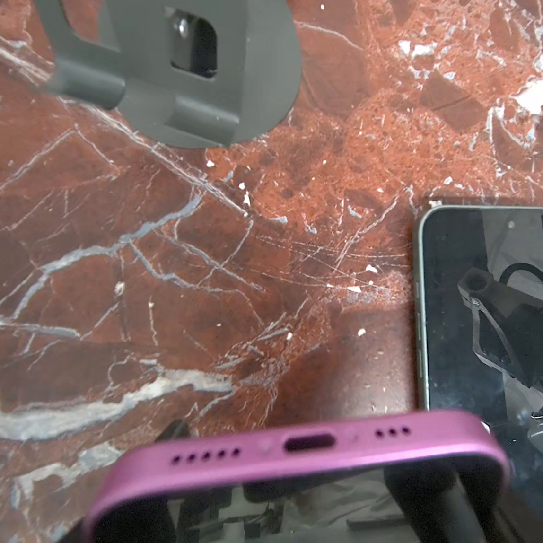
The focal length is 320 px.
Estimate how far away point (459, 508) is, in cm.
6.2
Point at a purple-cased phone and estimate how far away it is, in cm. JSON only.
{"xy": [187, 465], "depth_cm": 5.0}
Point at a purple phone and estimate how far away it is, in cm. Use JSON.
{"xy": [386, 478], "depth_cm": 5.6}
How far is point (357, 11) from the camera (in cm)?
15.0
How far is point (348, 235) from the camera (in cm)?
13.9
